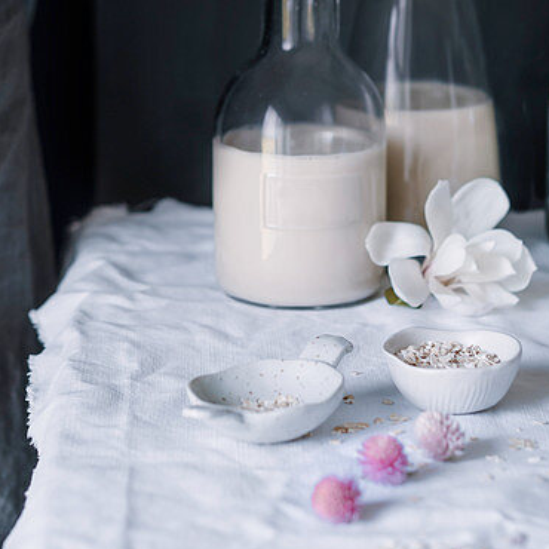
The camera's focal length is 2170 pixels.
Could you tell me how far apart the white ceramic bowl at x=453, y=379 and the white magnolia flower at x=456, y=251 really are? 146 mm.
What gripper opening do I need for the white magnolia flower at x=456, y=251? 88 mm.
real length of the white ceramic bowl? 62 mm.
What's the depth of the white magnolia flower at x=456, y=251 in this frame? 1182 mm.
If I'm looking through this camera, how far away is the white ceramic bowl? 1046 mm.
